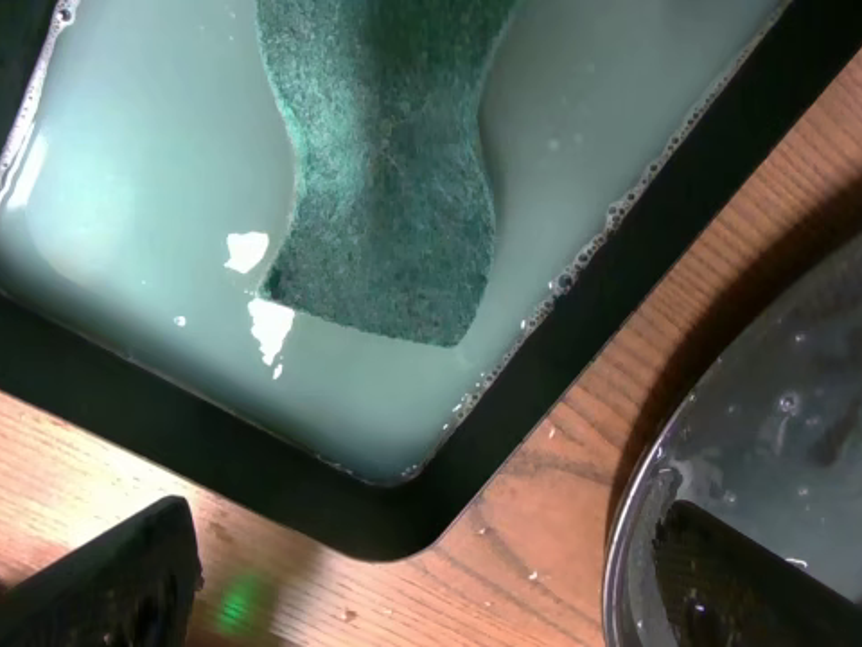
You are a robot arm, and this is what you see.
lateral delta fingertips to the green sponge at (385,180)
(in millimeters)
Left 11 mm
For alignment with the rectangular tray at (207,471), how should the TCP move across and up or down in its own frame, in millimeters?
Left 77 mm, down 65 mm
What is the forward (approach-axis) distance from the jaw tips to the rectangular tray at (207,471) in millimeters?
90 mm
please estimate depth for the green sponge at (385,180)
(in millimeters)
164 mm
